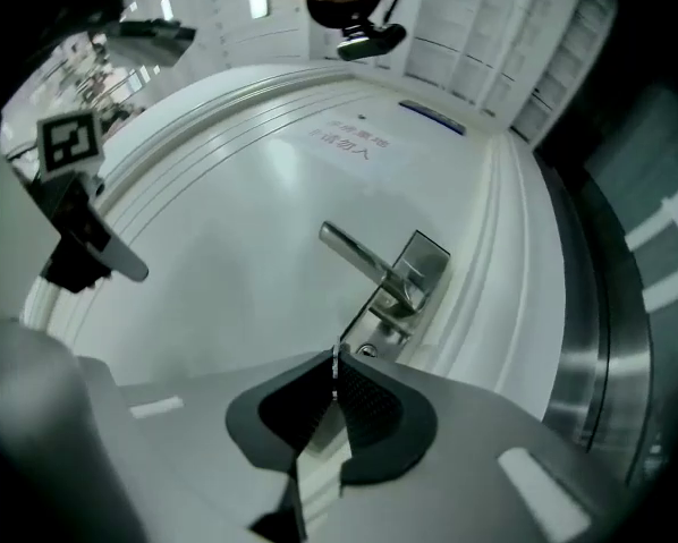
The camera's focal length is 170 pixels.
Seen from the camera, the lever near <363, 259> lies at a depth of 17.1 centimetres.
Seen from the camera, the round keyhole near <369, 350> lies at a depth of 18.9 centimetres.
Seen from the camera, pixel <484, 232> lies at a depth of 23.8 centimetres.
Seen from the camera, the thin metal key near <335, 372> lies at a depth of 10.0 centimetres.
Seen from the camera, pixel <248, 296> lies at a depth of 21.6 centimetres.
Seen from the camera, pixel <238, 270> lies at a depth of 22.7 centimetres.
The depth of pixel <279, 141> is 34.0 centimetres.
